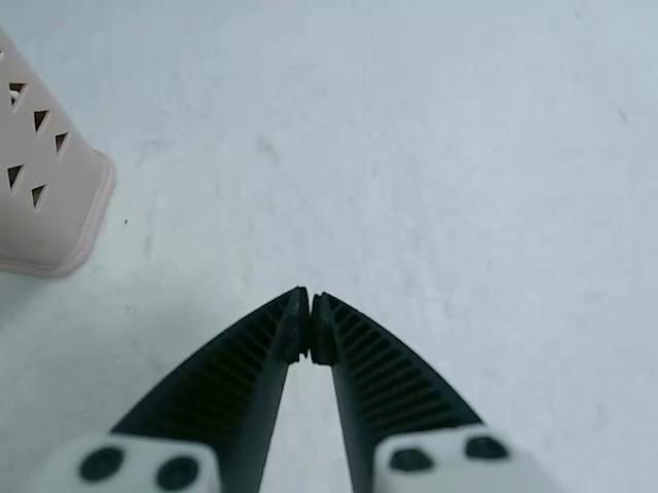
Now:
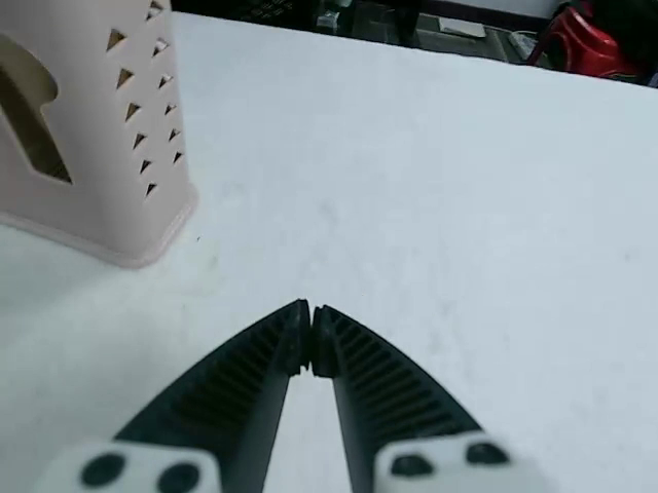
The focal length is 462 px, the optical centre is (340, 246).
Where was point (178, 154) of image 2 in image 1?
[60, 137]
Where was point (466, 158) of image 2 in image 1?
[422, 38]
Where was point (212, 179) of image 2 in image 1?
[125, 141]
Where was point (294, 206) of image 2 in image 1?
[227, 154]
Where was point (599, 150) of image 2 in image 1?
out of view
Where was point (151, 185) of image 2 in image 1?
[36, 189]
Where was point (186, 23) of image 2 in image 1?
out of view
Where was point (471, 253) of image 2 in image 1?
[440, 163]
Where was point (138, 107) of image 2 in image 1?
out of view
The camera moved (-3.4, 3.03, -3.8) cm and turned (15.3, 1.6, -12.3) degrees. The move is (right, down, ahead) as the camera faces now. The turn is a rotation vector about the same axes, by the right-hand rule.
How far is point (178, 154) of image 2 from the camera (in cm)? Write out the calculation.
Match in image 1: (60, 137)
Lens distortion: small
Corrected for the turn = (60, 137) rotated by (-15.3, -1.6, 12.3) degrees = (71, 204)
Disparity in x = 71 - 178 = -107 px
Pixels from centre = 71 - 340 = -269 px
Depth = (focal length * move right - pixels from centre * move ahead) / disparity = (462 * (-3.4) - (-269) * (-3.8)) / (-107) = (-1570.8 - 1022.2) / (-107) = -2593 / (-107) = 24.2 cm
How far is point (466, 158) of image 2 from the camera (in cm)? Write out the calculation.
Match in image 1: (422, 38)
Lens distortion: small
Corrected for the turn = (422, 38) rotated by (-15.3, -1.6, 12.3) degrees = (430, 192)
Disparity in x = 430 - 466 = -36 px
Pixels from centre = 430 - 340 = 90 px
Depth = (focal length * move right - pixels from centre * move ahead) / disparity = (462 * (-3.4) - 90 * (-3.8)) / (-36) = (-1570.8 - (-342)) / (-36) = -1228.8 / (-36) = 34.1 cm
